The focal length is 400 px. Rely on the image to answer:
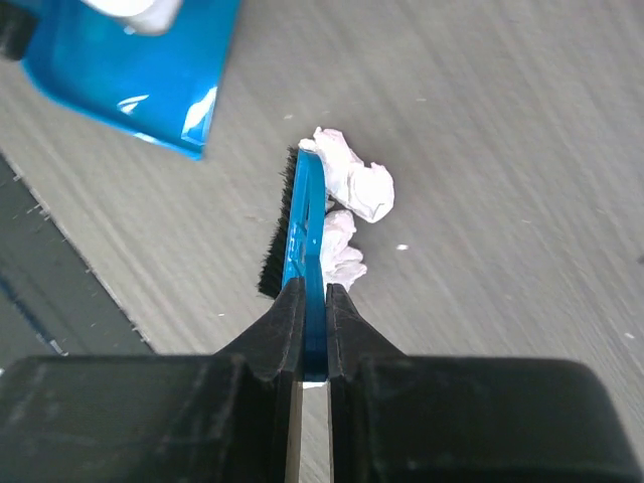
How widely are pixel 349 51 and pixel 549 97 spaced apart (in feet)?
0.425

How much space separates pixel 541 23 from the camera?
239 millimetres

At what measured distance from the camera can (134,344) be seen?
282 millimetres

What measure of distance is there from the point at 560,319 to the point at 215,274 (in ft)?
0.795

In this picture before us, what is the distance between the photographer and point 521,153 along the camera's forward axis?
253 mm

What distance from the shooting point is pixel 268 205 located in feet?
0.864

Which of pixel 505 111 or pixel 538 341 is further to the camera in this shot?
pixel 538 341

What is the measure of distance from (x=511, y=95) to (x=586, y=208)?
90 millimetres

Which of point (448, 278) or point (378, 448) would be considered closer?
point (378, 448)

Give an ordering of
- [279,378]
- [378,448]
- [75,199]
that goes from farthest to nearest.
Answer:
1. [75,199]
2. [279,378]
3. [378,448]

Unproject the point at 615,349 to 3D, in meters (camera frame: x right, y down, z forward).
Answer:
(0.206, 0.077, 0.275)

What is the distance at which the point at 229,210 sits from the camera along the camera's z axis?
0.869ft

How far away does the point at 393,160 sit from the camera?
0.256 metres

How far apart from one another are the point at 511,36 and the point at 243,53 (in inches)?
6.58

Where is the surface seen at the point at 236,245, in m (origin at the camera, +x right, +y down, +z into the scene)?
(-0.059, 0.003, 0.269)

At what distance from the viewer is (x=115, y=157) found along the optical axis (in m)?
0.260

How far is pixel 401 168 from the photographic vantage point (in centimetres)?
25.7
